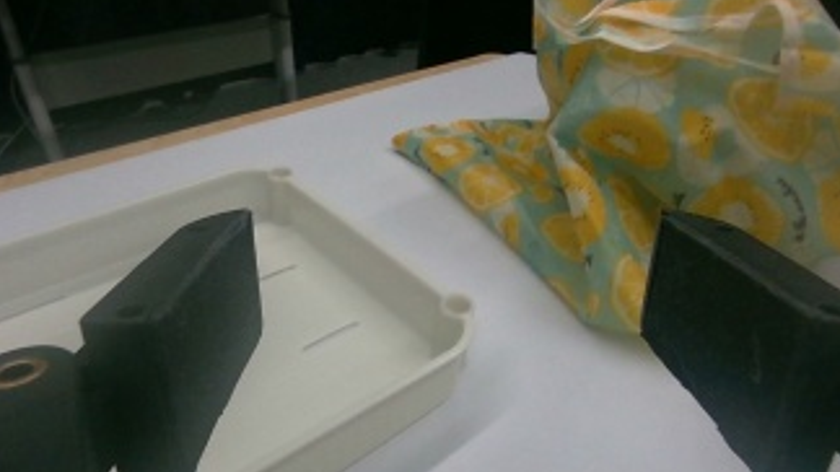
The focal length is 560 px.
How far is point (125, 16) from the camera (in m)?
1.896
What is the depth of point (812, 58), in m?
0.252
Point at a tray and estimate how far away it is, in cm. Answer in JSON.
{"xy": [457, 307], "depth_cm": 27.4}
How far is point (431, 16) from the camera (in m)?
1.606
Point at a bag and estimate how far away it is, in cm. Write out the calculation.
Position in the image: (709, 146)
Edges: (532, 4), (810, 264)
Apparent span = √((810 − 532)² + (264 − 4)²) = 381 px
Physical span ≈ 20.0 cm
Distance from the camera = focal length × physical span ÷ apparent span = 560 × 20.0 ÷ 381 = 29.4 cm
